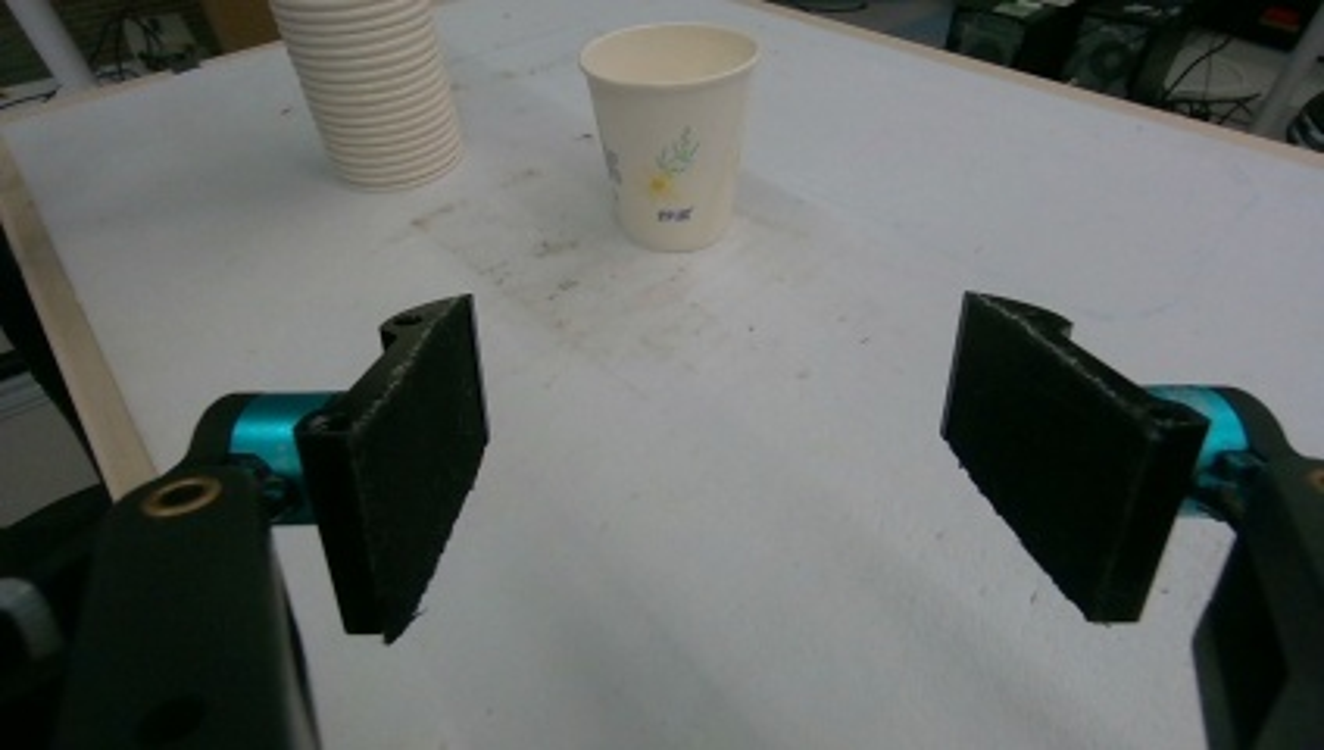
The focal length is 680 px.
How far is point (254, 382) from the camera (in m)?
0.260
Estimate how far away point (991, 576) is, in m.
0.193
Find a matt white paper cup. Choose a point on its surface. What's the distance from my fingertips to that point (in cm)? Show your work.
Where the fingertips would meet: at (714, 413), depth ≈ 11.2 cm
Matt white paper cup: at (360, 42), depth ≈ 31.9 cm
Forward = object depth − fingertip depth = 31.9 − 11.2 = 20.7 cm
Right of the fingertips ≈ -15.1 cm
Down from the fingertips ≈ -16.4 cm
Total distance = √(forward² + right² + down²) = √(20.7² + (-15.1)² + (-16.4)²) = 30.4 cm
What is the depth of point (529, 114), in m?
0.427
